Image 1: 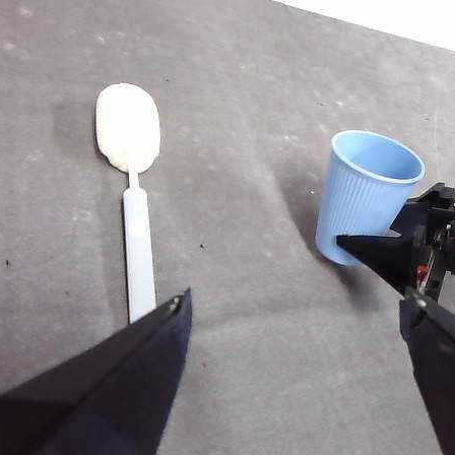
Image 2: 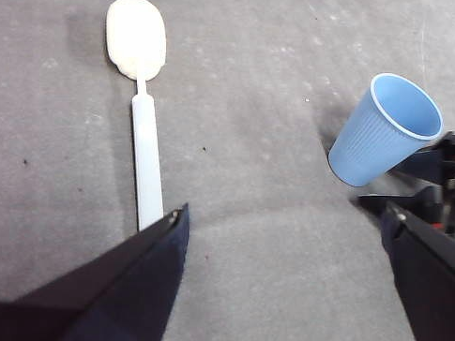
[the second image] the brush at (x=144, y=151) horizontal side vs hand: Left
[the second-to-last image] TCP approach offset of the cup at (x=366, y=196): 9.8 inches
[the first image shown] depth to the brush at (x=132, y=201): 15.0 inches
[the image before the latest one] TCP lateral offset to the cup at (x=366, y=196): 2.3 inches to the right
